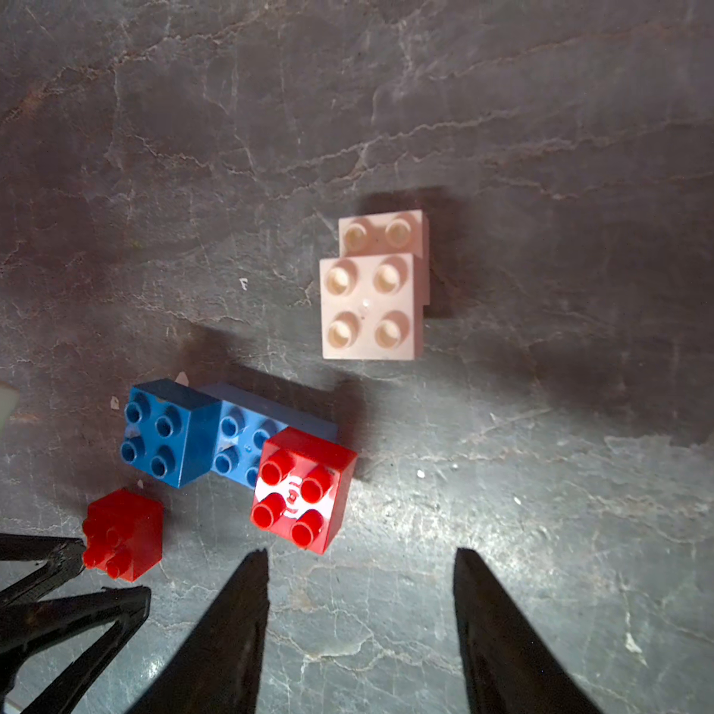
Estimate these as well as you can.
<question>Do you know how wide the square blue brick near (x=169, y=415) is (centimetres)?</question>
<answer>3.7 cm</answer>
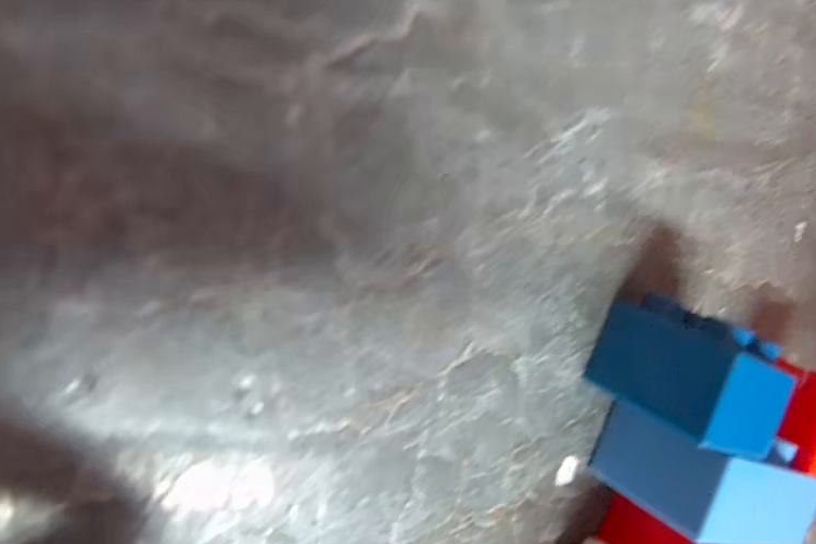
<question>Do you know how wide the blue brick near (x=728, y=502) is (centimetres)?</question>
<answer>1.8 cm</answer>
